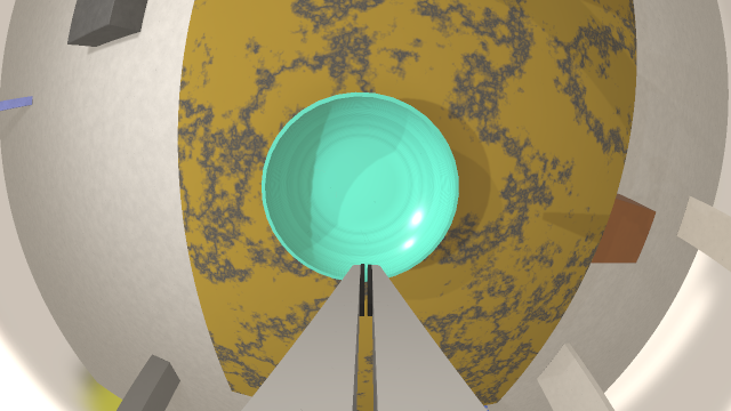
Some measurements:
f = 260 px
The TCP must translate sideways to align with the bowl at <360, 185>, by 0.5 cm to the left.
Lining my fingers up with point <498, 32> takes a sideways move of 11.6 cm to the right.
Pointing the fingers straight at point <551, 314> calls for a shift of 26.5 cm to the right and 18.5 cm down.
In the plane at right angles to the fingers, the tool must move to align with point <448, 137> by 6.9 cm to the right and 4.2 cm up.
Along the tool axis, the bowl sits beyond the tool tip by 12.6 cm.
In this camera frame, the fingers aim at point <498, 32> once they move up.
